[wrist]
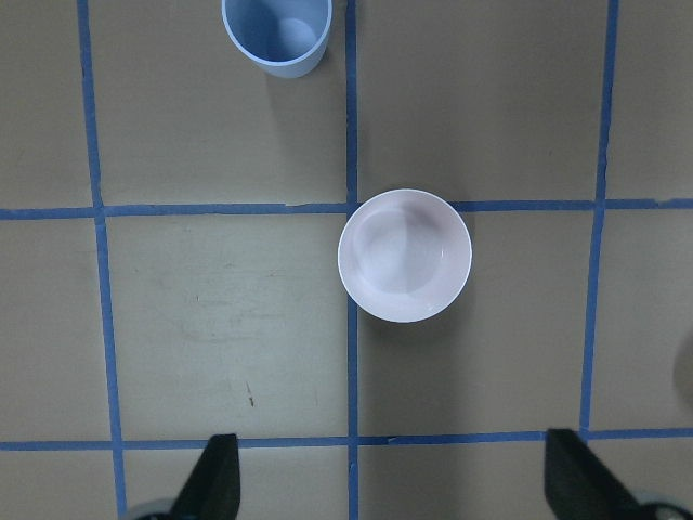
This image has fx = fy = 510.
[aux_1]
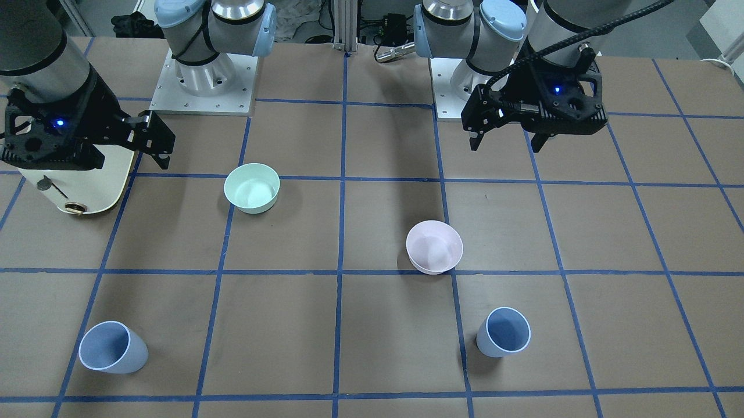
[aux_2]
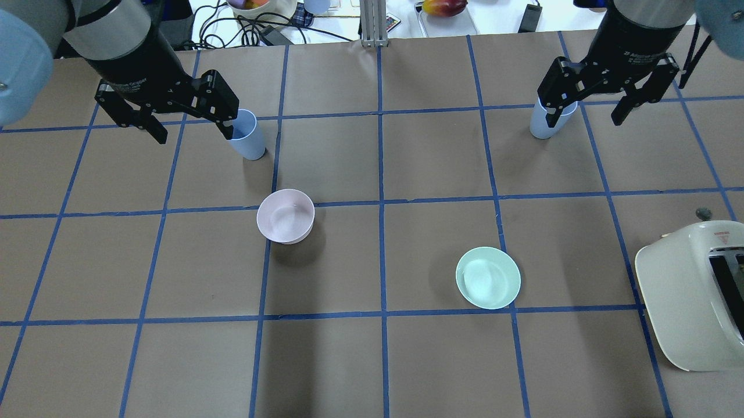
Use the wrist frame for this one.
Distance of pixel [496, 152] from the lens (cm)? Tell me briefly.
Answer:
Maybe 47.1 cm.
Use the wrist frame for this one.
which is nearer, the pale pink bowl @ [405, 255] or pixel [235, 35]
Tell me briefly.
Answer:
Pixel [235, 35] is closer to the camera.
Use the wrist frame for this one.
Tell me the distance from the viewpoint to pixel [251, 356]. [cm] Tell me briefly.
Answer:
The camera is 50.0 cm from pixel [251, 356].
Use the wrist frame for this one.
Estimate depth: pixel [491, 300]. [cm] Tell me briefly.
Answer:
Its depth is about 49.6 cm.
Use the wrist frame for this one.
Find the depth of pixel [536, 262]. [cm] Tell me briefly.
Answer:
Roughly 49.0 cm from the viewpoint.
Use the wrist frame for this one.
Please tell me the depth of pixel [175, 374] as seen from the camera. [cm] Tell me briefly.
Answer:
I'd estimate 50.1 cm.
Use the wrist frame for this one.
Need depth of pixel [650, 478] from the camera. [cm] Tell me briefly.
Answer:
Pixel [650, 478] sits about 53.4 cm away.
